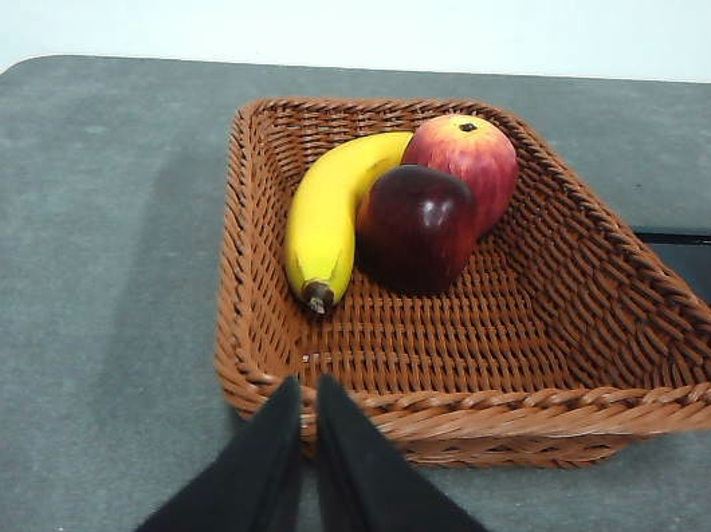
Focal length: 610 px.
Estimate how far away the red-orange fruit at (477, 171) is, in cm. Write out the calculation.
Real size ≈ 6.8 cm
Opposite edges: (426, 121), (508, 202)
Size in the image = √((508 − 426)² + (202 − 121)²) = 115 px
Depth = focal length × real size ÷ size in the image = 610 × 6.8 ÷ 115 = 36.1 cm
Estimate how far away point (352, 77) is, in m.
0.69
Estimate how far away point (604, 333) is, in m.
0.28
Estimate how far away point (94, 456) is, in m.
0.24
